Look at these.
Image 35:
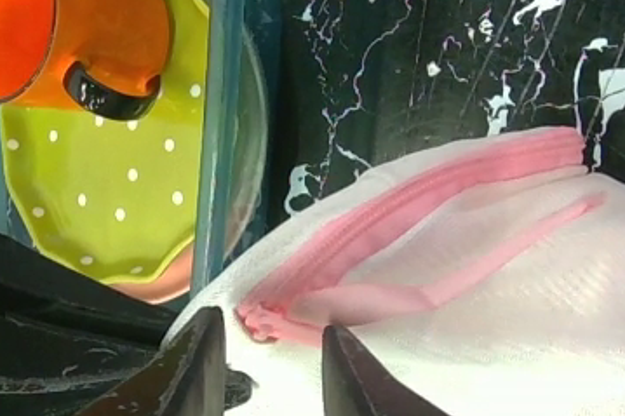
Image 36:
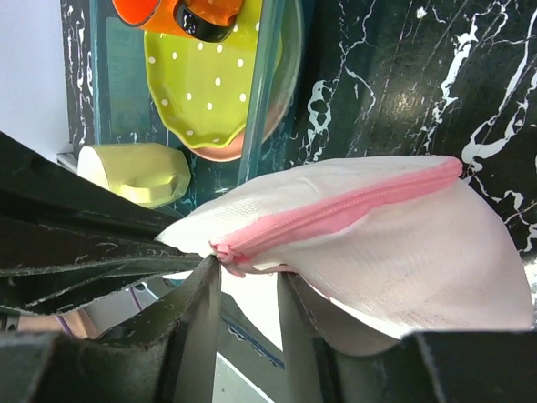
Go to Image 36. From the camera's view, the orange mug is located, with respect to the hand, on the left.
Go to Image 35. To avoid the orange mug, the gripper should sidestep right.
